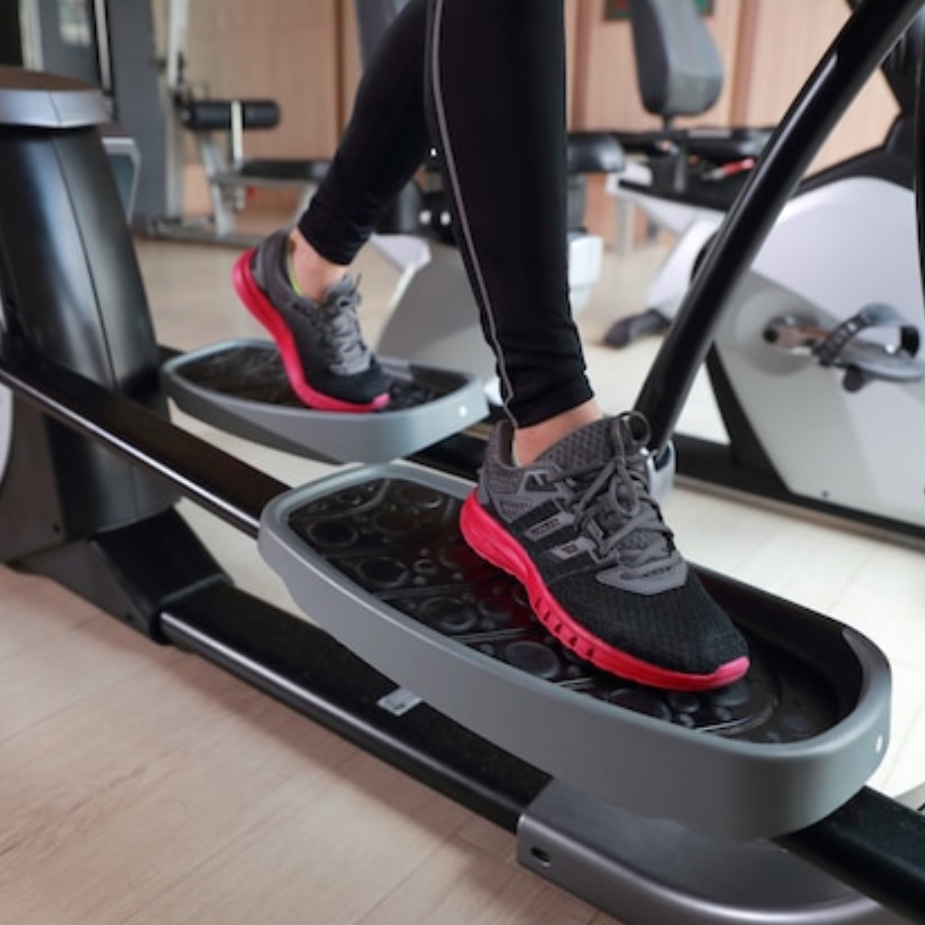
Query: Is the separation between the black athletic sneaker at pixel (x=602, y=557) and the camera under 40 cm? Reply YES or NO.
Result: NO.
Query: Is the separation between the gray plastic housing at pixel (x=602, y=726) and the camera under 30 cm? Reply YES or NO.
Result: NO.
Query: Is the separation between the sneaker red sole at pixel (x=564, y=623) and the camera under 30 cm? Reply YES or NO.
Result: NO.
